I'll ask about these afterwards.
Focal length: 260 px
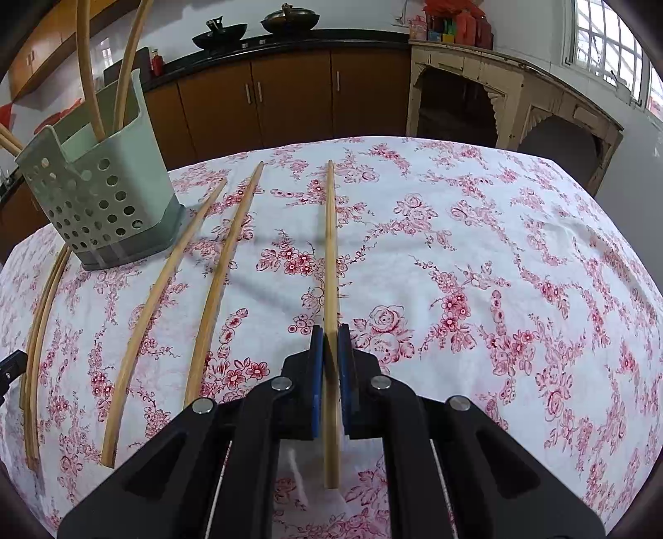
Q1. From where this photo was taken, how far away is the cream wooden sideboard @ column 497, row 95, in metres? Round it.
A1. Depth: 0.49 m.

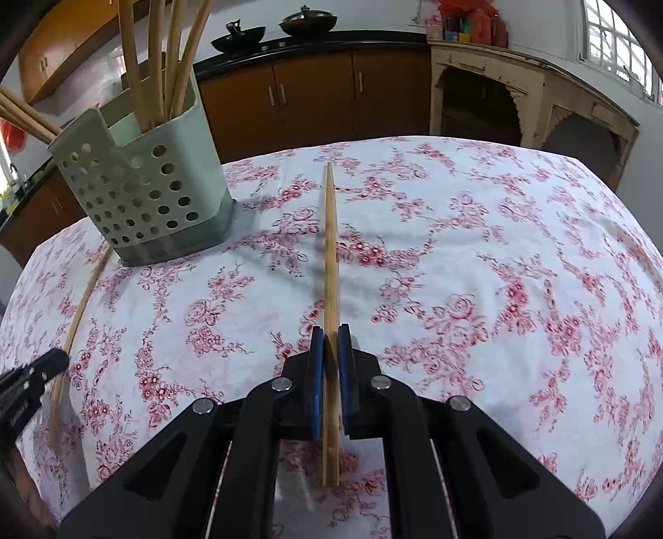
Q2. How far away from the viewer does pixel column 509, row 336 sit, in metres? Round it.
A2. Its depth is about 0.12 m.

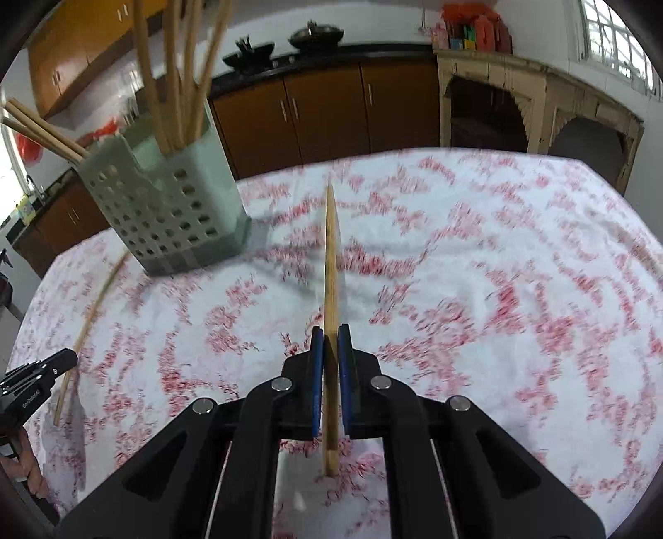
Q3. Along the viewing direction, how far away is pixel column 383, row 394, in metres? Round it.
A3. It's about 0.07 m away.

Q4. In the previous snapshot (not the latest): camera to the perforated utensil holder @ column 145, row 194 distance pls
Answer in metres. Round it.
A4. Approximately 0.14 m.

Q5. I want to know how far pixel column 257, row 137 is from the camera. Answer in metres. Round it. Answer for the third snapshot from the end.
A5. Estimated at 1.18 m.

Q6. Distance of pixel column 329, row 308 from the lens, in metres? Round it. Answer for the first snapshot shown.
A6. I'd estimate 0.14 m.

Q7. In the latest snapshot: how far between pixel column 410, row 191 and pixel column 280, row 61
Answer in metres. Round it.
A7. Somewhere around 1.37 m.

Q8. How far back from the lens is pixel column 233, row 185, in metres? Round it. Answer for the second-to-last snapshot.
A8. Somewhere near 0.25 m.

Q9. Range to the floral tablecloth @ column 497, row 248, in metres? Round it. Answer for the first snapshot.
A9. 0.17 m from the camera.

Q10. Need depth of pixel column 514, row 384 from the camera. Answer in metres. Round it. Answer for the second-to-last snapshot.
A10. Close to 0.10 m.

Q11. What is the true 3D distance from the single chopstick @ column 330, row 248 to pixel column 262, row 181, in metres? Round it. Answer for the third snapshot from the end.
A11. About 0.12 m.

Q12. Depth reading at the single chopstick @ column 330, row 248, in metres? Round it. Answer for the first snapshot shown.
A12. It's roughly 0.17 m from the lens.

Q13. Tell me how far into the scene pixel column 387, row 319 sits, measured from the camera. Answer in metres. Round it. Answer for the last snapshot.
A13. About 0.15 m from the camera.

